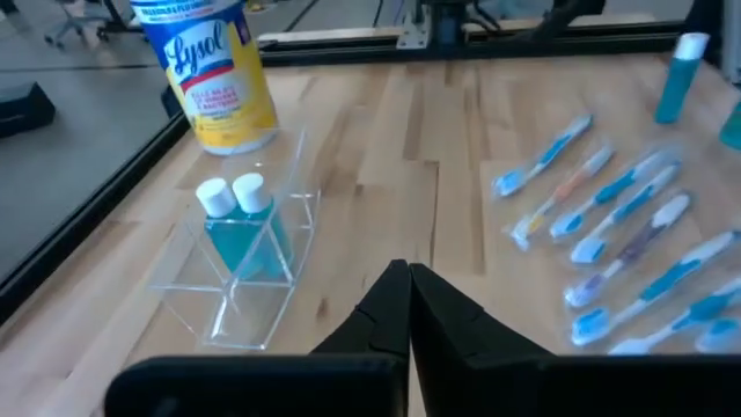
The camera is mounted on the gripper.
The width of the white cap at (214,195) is 2 centimetres.
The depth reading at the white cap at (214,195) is 27 centimetres.
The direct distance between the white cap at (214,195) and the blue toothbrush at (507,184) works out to 26 centimetres.
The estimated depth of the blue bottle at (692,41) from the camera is 38 centimetres.
